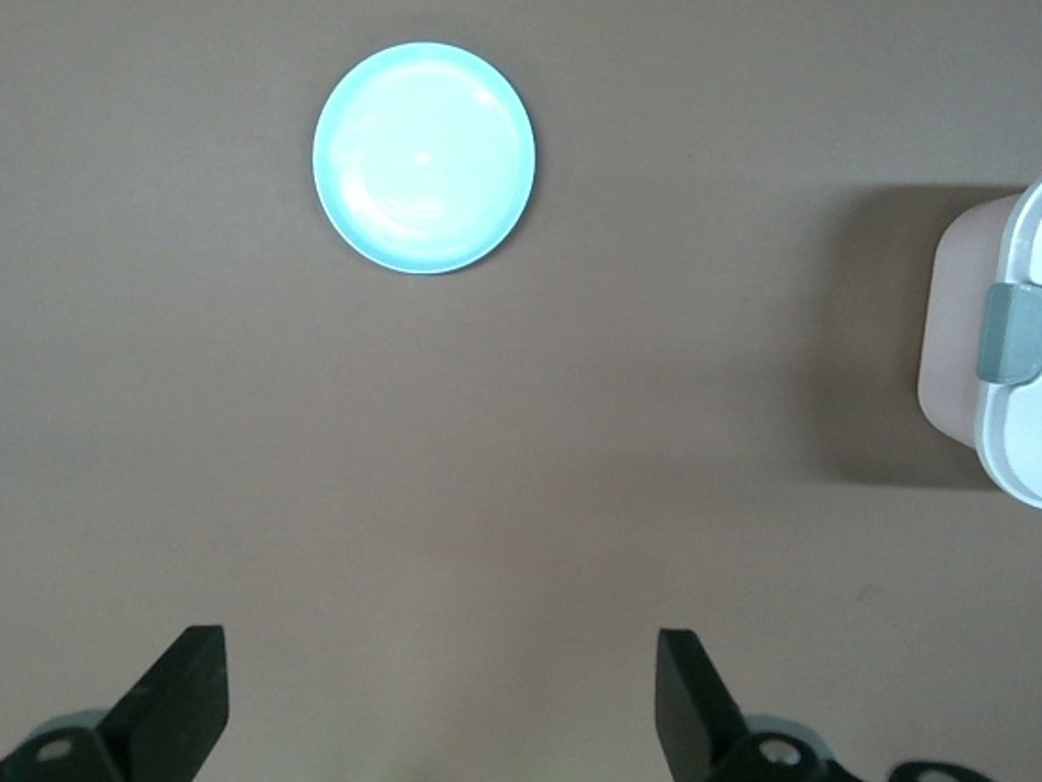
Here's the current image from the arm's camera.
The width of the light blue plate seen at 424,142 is 184 millimetres.
